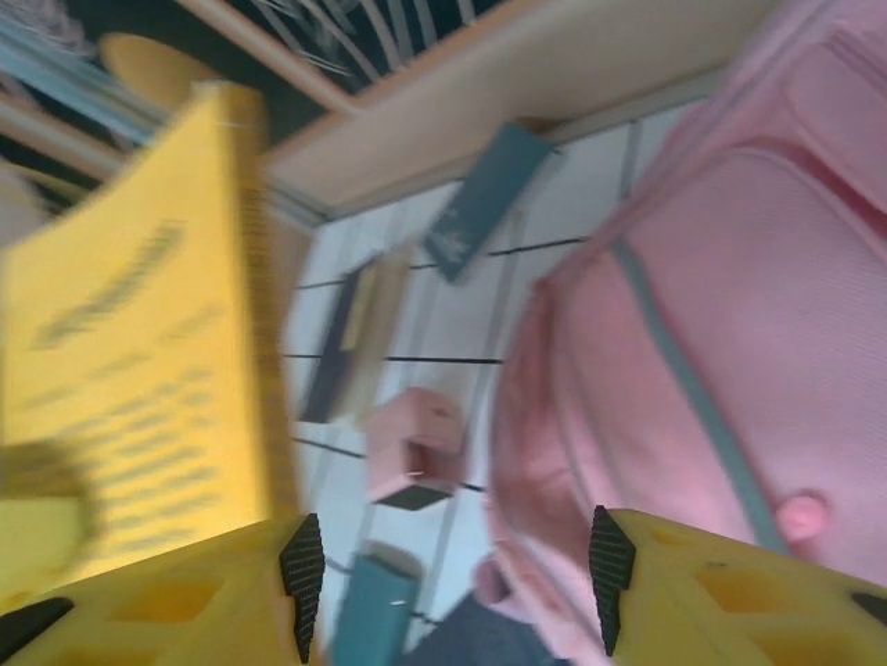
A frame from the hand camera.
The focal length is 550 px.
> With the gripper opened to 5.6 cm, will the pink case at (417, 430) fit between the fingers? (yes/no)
no
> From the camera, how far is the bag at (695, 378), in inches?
10.2 in
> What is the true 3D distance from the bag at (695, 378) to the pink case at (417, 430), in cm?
20.3 cm
